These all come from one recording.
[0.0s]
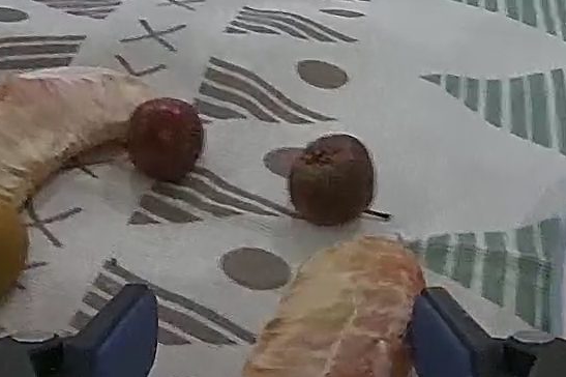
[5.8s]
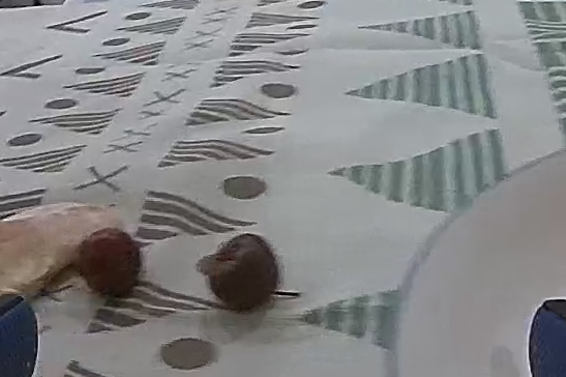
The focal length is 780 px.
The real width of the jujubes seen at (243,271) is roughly 2.4 centimetres.
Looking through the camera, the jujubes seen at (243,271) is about 25.2 centimetres away.
